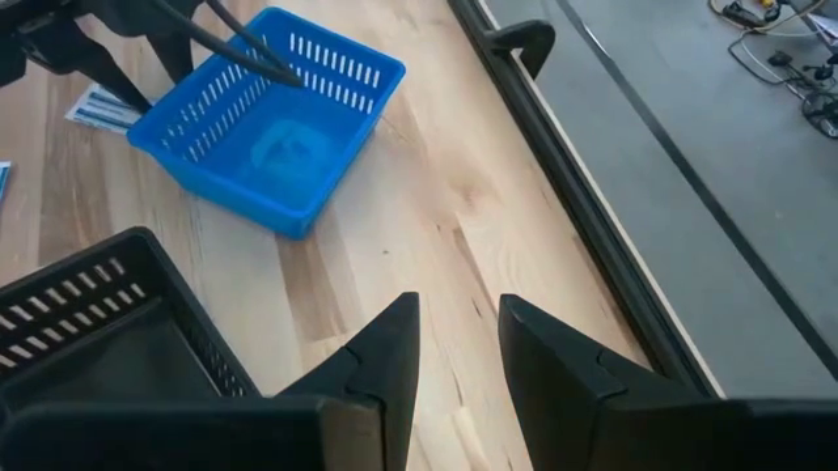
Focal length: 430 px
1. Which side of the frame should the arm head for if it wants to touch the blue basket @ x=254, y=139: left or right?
Left
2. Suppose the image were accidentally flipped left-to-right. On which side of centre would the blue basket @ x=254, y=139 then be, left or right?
Right
